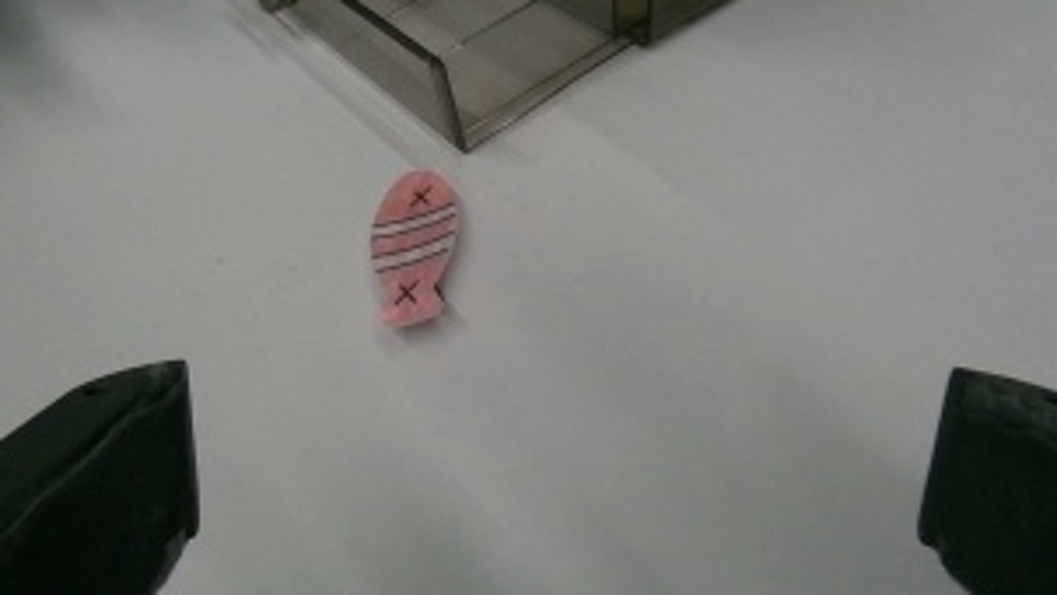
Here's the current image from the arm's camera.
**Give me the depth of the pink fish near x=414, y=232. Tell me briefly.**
Depth: 198 millimeters.

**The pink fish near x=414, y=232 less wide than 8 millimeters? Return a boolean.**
False

